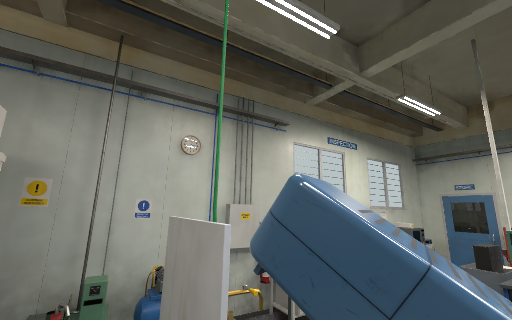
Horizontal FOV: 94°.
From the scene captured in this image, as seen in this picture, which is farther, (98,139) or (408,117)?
(408,117)

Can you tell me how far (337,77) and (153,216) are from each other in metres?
3.776

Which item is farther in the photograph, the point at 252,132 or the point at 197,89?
the point at 252,132

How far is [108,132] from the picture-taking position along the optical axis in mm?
3093

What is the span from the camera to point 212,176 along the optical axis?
368.8 centimetres

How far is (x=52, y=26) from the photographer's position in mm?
2955

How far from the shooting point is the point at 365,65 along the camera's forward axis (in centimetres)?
380.2

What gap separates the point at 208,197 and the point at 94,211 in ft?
4.742

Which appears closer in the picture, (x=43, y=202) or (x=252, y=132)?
(x=43, y=202)

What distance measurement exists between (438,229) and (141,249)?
712.6 centimetres

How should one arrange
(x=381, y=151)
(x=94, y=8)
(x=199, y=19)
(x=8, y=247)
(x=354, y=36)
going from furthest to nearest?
1. (x=381, y=151)
2. (x=354, y=36)
3. (x=199, y=19)
4. (x=94, y=8)
5. (x=8, y=247)

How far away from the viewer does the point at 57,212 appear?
2.702 meters

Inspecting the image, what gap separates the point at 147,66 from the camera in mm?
3469

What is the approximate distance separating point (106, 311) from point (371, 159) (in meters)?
5.851

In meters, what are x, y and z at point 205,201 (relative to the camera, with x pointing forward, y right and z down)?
(3.598, -0.762, 0.626)

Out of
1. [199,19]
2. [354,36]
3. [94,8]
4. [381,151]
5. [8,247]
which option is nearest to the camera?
[8,247]

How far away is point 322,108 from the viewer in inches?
207.50

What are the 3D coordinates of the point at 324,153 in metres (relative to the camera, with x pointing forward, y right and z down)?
(5.184, 1.490, -0.141)

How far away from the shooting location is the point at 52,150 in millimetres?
2771

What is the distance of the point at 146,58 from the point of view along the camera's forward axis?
3.481 m

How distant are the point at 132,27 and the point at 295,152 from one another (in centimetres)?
332.4

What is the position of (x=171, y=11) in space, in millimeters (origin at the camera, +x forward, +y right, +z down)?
(3356, -1189, -2090)

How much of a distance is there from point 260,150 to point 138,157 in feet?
6.469
